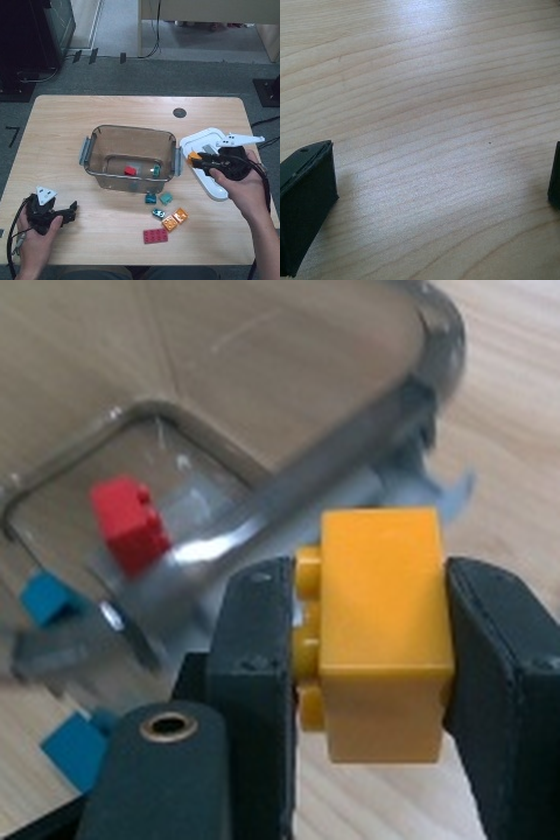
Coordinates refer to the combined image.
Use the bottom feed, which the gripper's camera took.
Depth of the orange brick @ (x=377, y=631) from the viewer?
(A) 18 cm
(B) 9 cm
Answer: (B) 9 cm
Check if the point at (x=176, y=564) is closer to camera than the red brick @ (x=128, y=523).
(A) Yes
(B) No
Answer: (A) Yes
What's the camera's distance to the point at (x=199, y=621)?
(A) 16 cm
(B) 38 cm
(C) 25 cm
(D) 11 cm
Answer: (A) 16 cm
